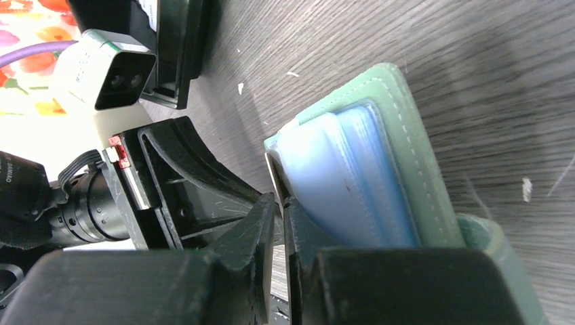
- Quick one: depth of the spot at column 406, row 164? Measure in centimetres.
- Approximately 9.2 centimetres.
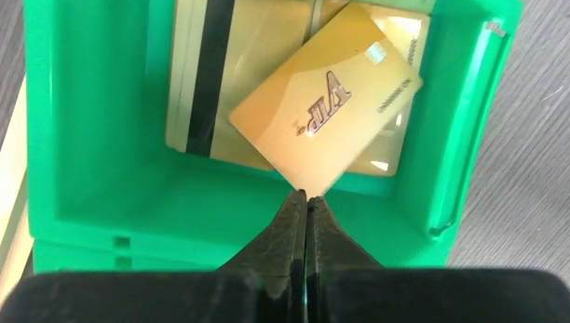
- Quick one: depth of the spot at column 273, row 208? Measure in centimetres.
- Approximately 19.8 centimetres.
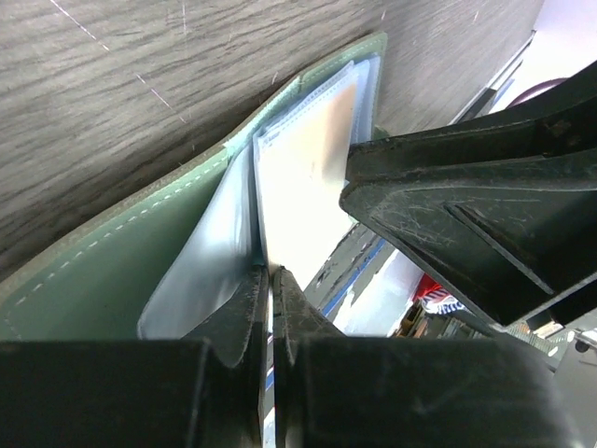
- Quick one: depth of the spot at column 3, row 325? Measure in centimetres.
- Approximately 7.3 centimetres.
